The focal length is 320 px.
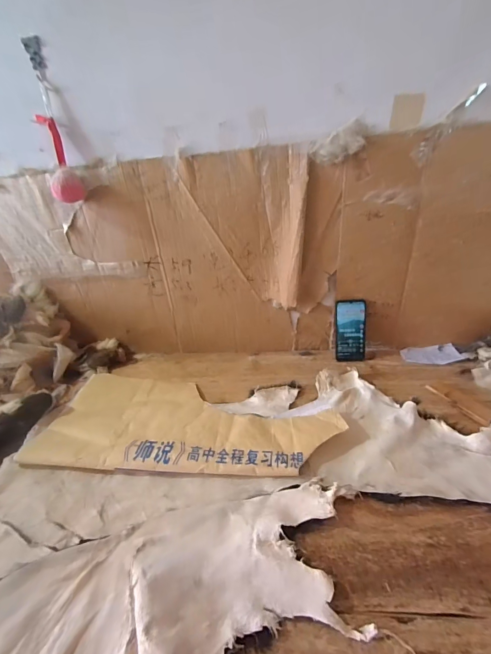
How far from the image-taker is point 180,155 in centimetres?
68.1

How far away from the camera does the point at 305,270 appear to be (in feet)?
2.58

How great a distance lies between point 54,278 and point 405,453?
2.993 ft

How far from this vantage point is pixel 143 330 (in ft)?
3.02

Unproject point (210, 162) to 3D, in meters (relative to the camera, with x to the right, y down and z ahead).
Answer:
(-0.076, -0.354, 0.684)

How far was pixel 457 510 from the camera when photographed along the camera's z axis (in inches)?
19.17

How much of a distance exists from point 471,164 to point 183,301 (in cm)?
71.1

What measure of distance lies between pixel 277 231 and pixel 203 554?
2.102 feet

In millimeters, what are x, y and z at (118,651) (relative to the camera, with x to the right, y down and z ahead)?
(-147, 376, 367)

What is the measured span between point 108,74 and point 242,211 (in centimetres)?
37.3

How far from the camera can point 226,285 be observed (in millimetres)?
827

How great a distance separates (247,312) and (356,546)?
1.859 ft

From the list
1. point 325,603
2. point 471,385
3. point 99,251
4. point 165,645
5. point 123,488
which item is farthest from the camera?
point 99,251

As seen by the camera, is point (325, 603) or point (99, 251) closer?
point (325, 603)

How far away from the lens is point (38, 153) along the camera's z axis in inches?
27.21

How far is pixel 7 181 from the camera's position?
722mm

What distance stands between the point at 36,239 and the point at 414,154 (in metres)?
0.88

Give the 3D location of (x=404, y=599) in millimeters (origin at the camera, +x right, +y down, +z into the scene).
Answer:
(201, 344, 400)

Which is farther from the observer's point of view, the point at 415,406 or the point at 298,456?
the point at 415,406

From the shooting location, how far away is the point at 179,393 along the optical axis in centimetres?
76.3

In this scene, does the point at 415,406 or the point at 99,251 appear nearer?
the point at 415,406

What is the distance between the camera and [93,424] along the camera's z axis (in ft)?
2.19

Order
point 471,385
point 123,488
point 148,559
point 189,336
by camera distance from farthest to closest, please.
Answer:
point 189,336 → point 471,385 → point 123,488 → point 148,559
